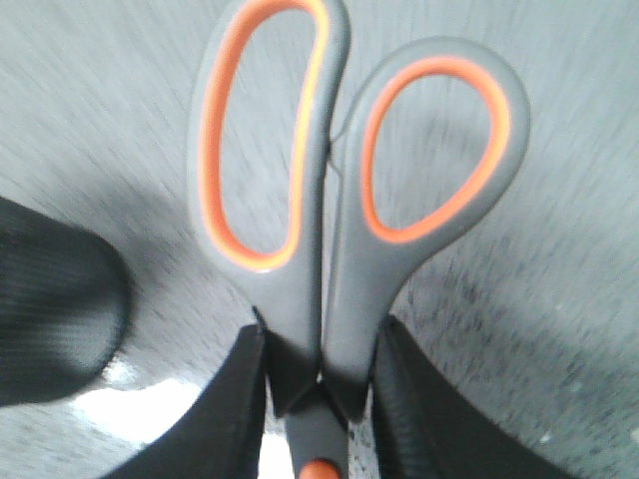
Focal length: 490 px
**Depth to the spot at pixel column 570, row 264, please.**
~223 mm

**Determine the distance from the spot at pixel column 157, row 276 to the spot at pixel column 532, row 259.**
~175 mm

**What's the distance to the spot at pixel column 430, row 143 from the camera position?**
~243 mm

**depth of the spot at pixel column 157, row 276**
~234 mm

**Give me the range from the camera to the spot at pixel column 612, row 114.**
~240 mm

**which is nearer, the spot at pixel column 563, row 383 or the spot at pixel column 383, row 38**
The spot at pixel column 563, row 383

